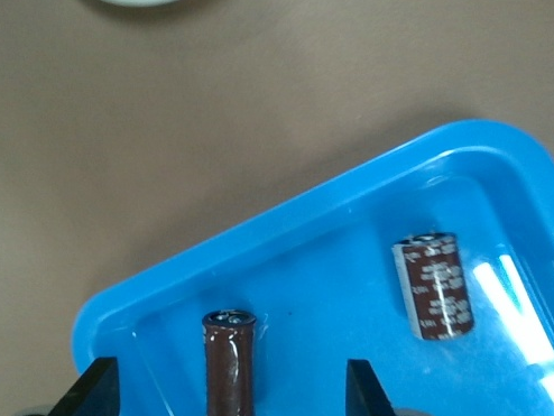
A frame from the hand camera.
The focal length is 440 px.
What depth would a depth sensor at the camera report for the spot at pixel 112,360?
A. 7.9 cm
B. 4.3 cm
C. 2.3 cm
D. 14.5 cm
D. 14.5 cm
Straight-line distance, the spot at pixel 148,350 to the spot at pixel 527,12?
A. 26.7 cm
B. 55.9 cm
A. 26.7 cm
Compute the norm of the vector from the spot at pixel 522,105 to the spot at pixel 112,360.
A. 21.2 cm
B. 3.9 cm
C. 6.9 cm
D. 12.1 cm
A. 21.2 cm
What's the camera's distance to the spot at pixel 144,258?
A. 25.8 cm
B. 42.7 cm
A. 25.8 cm
